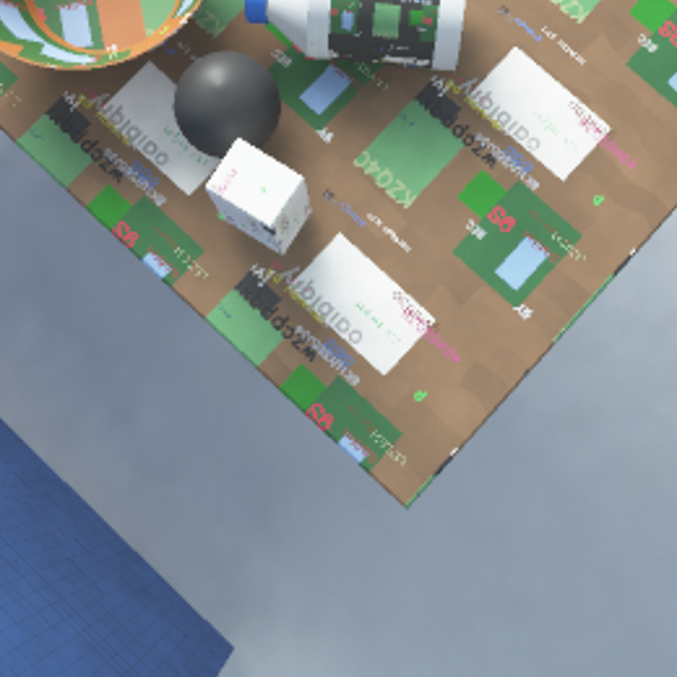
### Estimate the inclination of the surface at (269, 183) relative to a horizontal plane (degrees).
0

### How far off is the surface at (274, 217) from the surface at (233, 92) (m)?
0.09

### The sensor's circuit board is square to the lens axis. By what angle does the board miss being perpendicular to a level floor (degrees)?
84

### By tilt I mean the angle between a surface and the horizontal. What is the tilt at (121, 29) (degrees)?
1

